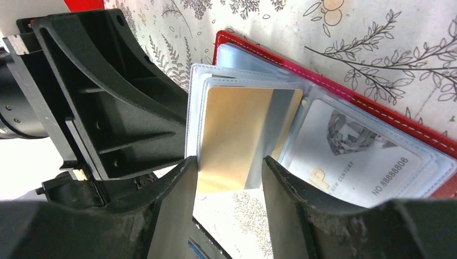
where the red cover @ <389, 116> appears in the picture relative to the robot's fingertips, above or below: Above.
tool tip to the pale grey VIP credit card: 0.068 meters.
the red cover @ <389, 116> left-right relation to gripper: Right.
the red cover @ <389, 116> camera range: 0.105 meters.
